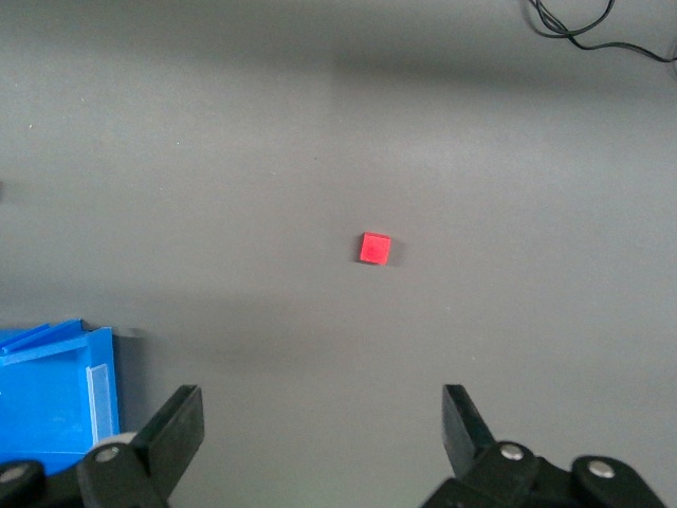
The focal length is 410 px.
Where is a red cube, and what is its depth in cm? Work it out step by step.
Pixel: (374, 253)
Edge pixels: (372, 262), (378, 234)
Size in pixels = sqrt((378 - 372)^2 + (262 - 234)^2) = 29 px
True size: about 3.9 cm
Depth = focal length * true size / size in pixels = 410 * 3.9 / 29 = 55.1 cm
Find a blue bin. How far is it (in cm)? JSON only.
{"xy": [57, 369], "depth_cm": 64.1}
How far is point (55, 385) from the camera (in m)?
0.65
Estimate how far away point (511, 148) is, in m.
0.56
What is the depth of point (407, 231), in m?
0.59
